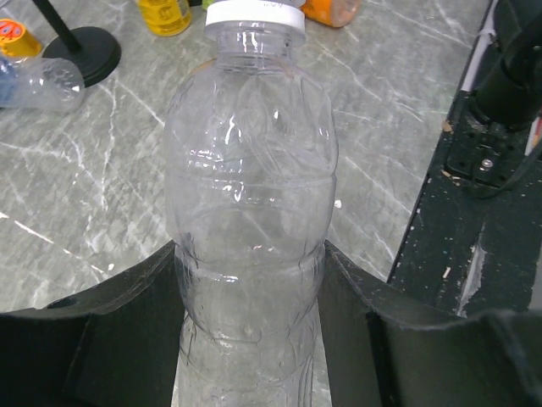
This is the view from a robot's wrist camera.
Kindly provide the distance between pixel (200, 13) and pixel (152, 22). Use centimetres. Reply in plain English.
I get 7.6 cm.
Please tell me the depth of pixel (152, 22) as seen from the camera. Use centimetres. Reply in plain English.
Close to 45.9 cm.
How far apart are pixel (147, 322) and pixel (462, 185) in real space, point to point (centimetres)? Reply in plain English.
My estimate is 34.8 cm.
Check: pixel (157, 44) nearer than 84 cm to camera? Reply YES or NO.
YES
For pixel (481, 204) and pixel (147, 322), how much farther from the camera is the first (centimetres)? Reply in plain English.
Just about 24.1 cm.
which of pixel (200, 13) and pixel (462, 185) does the camera see from farther away
Reply in plain English.
Pixel (200, 13) is farther.
Could you work out the distance between pixel (481, 204) and pixel (179, 211) (centimetres)? Reply in plain English.
The distance is about 33.4 cm.
